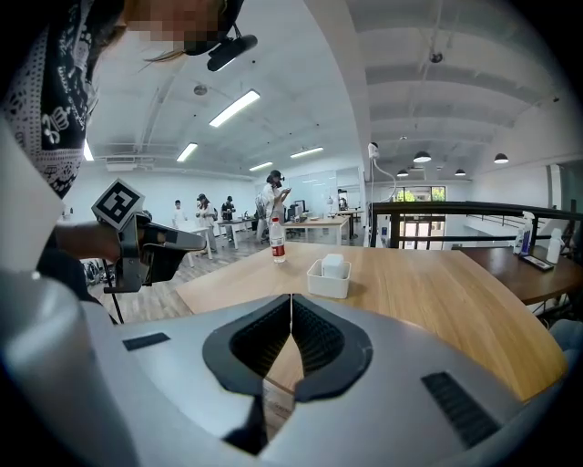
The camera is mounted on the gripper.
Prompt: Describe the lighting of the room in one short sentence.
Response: The room is brightly lit, with ceiling lights on and daylight coming through a window.

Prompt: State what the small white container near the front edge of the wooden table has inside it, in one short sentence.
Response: A white block-shaped item, which looks like a pack of tissues, is in the container.

Prompt: Identify the one closer to the camera: the surface at [260, 138] or the surface at [243, 261].
Response: the surface at [243, 261]

Prompt: What's the camera's distance to the spot near [328, 281] in meters?
Response: about 0.38 m

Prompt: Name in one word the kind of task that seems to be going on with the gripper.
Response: Manipulation

Prompt: Tell me the distance from the camera to the white tissue pack near [334, 264]. Answer in meters.
Response: about 0.38 m

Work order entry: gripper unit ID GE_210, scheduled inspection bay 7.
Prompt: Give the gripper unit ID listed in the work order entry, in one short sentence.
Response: The gripper unit ID is GE_210.

